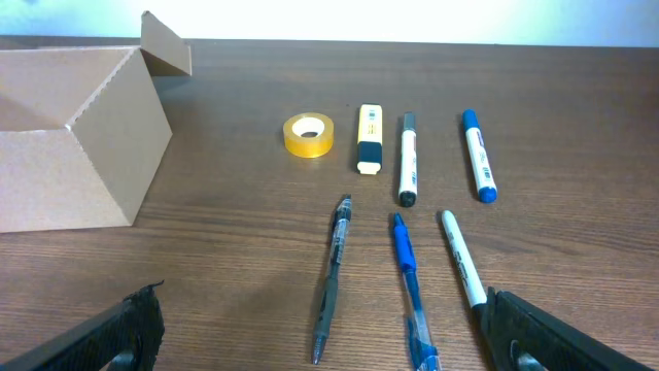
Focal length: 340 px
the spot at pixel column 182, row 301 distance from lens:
9.3 inches
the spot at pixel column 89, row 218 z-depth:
10.7 inches
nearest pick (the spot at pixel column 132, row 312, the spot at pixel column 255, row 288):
The spot at pixel column 132, row 312
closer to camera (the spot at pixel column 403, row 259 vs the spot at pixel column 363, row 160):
The spot at pixel column 403, row 259
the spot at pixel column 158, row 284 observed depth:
9.6 inches
